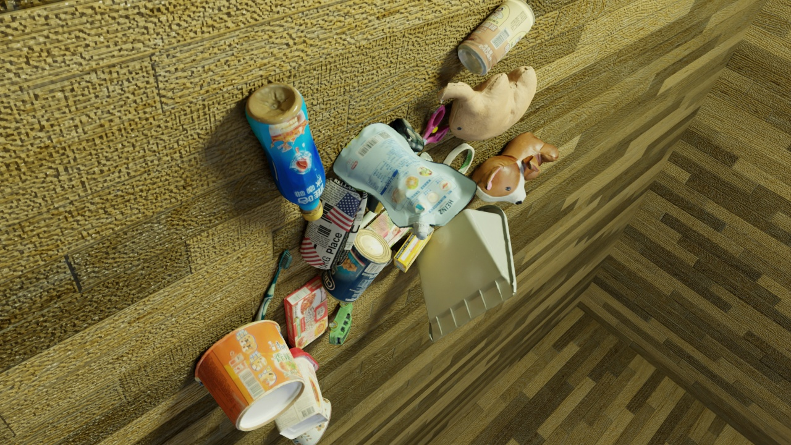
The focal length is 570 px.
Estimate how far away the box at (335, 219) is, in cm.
85.2
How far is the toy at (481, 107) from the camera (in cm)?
93.1
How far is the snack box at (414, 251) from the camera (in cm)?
108.2
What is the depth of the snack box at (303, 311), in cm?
100.1
